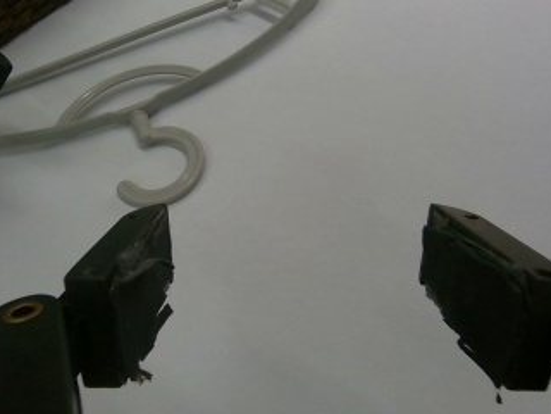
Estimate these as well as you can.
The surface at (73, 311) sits 2.7 in from the camera.
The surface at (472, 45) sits 12.1 in from the camera.
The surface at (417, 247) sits 8.5 in from the camera.
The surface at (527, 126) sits 10.2 in from the camera.
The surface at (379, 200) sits 9.2 in from the camera.
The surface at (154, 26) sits 13.5 in from the camera.
